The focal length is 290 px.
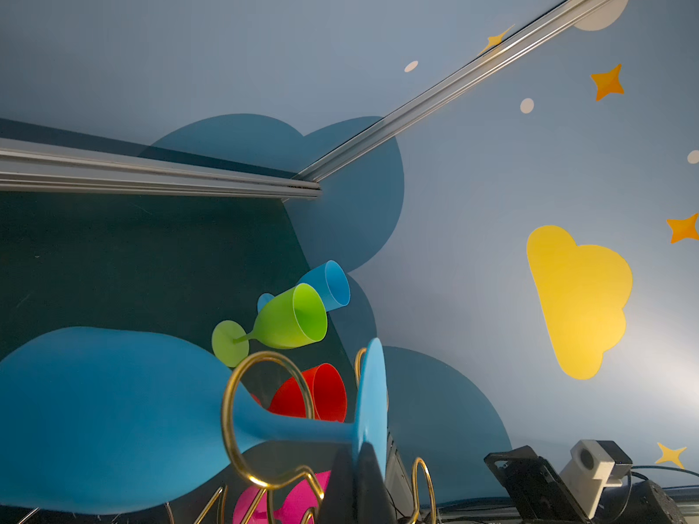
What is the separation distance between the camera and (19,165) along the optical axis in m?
0.266

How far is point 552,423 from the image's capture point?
0.716m

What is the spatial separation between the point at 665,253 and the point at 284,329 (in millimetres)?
758

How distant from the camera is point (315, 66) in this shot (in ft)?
1.352

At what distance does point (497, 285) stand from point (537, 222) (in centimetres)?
15.5

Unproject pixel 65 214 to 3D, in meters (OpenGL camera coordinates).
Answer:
(-0.324, 0.049, -0.348)

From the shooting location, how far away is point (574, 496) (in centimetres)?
34.2

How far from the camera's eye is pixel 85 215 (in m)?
0.366

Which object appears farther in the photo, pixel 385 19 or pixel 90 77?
pixel 385 19

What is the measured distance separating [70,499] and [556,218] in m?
0.793

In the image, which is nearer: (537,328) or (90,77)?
(90,77)

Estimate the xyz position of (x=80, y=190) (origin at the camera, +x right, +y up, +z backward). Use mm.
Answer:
(-279, 68, -318)

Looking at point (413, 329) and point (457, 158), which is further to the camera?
point (413, 329)

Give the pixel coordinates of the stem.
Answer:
(302,433)

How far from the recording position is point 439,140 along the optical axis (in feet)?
2.281

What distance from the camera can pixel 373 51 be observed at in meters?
0.437

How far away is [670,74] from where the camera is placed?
553 mm

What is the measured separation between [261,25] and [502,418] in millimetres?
904
